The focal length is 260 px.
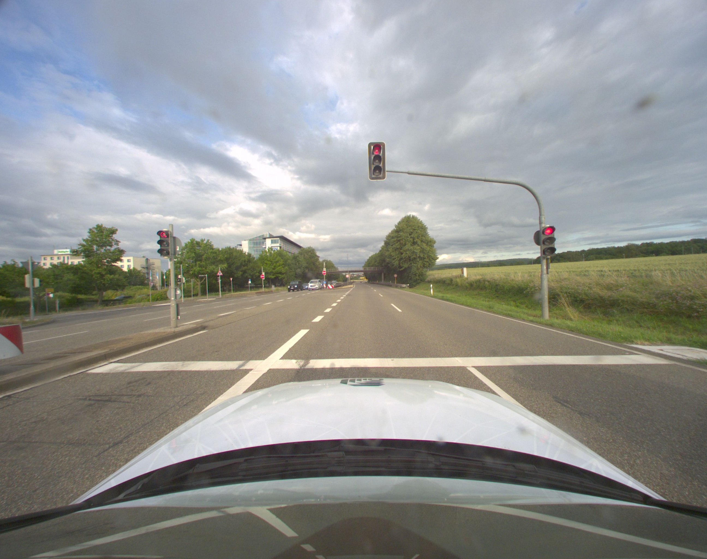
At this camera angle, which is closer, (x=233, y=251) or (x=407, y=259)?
(x=407, y=259)

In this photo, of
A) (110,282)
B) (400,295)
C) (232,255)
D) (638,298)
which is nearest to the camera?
(638,298)

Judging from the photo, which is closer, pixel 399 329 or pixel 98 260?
pixel 399 329

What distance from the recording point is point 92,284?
139ft

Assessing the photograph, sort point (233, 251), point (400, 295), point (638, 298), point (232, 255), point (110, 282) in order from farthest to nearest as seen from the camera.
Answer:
point (233, 251), point (232, 255), point (110, 282), point (400, 295), point (638, 298)

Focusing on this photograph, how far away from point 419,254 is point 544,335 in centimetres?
4010

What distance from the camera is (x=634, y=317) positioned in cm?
927

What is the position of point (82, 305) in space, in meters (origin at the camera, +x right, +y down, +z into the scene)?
(-46.94, 4.65, 45.04)

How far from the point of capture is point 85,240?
140 feet

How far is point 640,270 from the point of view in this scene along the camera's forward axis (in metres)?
16.6

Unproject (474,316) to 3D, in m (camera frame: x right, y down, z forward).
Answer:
(4.61, 1.51, 10.52)

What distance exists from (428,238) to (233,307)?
37521mm

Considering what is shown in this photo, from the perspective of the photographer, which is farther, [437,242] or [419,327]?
[437,242]

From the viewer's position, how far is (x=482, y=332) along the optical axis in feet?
24.5

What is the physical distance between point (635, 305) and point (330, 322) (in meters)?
11.2

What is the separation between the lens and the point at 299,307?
15697 millimetres

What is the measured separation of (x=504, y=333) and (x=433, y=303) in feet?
30.7

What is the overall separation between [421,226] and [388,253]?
9.37 metres

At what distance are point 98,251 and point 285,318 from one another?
5009 cm

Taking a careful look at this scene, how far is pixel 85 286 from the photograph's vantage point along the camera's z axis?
41407 mm

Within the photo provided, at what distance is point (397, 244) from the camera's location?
4696 cm

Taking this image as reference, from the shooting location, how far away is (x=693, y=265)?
1576 centimetres

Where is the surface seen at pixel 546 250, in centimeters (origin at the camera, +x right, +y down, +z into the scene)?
(702, -103, 988)
